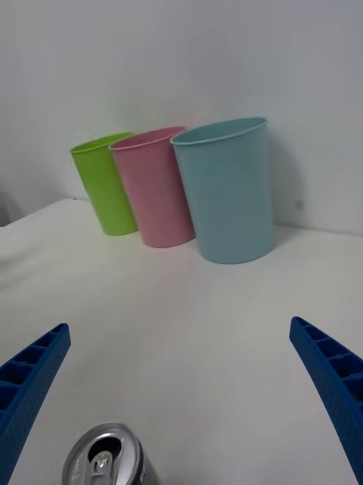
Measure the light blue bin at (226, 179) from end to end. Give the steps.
Actual size ~ 26.3 cm
Edges: (217, 123), (239, 262)
Apparent size = sqrt((239 - 217)**2 + (262 - 123)**2) = 141 px
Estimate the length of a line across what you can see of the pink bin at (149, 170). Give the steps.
Actual size ~ 26.2 cm
Edges: (146, 133), (171, 245)
Apparent size = sqrt((171 - 146)**2 + (245 - 133)**2) = 115 px
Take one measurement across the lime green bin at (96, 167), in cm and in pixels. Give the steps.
Actual size ~ 25.0 cm
Edges: (101, 138), (106, 233)
Apparent size = sqrt((106 - 101)**2 + (233 - 138)**2) = 95 px
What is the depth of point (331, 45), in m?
0.419
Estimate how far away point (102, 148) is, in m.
0.650
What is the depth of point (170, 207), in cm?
60.1
